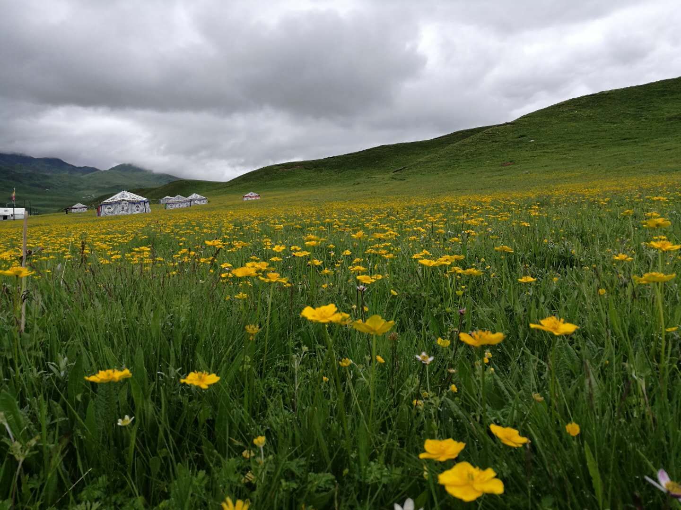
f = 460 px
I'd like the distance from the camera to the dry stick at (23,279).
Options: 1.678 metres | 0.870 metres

0.870 metres

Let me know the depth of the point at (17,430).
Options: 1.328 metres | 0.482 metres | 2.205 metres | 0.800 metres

0.800 metres

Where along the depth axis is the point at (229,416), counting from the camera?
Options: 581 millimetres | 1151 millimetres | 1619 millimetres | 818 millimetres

818 millimetres

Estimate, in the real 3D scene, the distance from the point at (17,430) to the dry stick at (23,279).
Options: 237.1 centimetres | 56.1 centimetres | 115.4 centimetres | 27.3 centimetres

27.3 centimetres

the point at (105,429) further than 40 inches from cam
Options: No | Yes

No

